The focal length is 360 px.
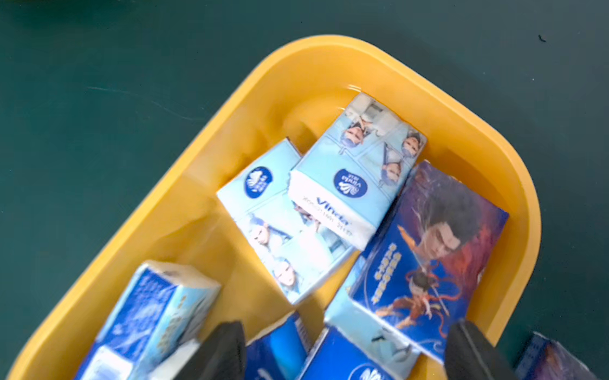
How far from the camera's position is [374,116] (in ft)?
0.69

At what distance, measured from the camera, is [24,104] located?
27.1 cm

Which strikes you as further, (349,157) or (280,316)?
(280,316)

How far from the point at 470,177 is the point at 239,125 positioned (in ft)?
0.45

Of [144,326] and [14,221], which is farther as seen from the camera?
[14,221]

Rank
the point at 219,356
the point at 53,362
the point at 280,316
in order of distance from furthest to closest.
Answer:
1. the point at 280,316
2. the point at 53,362
3. the point at 219,356

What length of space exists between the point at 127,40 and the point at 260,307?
0.679ft

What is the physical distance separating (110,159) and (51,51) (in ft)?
0.32

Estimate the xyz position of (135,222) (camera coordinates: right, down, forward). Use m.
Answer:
(-0.080, 0.013, 0.184)

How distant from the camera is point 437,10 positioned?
26.7cm

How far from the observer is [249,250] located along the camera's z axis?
0.24 m

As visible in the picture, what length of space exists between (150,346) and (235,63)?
17.8 cm

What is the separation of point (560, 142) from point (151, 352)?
0.914 feet

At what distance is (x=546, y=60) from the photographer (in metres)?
0.26

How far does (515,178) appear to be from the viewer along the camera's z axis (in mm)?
181

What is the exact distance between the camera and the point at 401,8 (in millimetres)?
269

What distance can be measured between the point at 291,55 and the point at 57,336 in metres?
0.16

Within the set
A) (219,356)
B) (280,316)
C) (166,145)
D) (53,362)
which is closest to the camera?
(219,356)

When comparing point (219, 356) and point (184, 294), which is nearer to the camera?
point (219, 356)

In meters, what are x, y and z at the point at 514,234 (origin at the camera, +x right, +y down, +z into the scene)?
(0.110, 0.021, 0.186)

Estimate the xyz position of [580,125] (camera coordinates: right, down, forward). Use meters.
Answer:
(0.200, -0.043, 0.246)

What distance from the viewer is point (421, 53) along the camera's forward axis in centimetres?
26.2

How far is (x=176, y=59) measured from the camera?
10.66 inches
